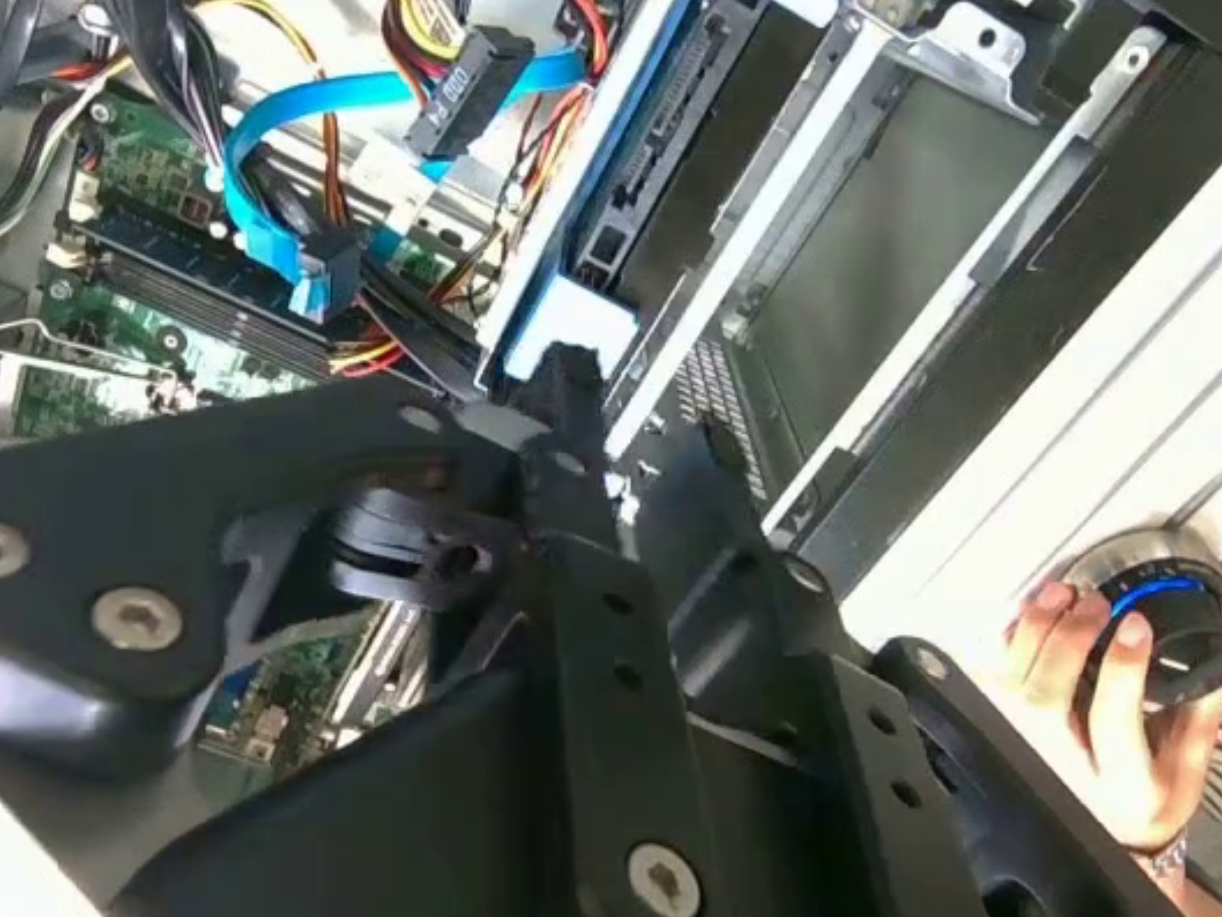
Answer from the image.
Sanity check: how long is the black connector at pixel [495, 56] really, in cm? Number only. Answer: 2.4
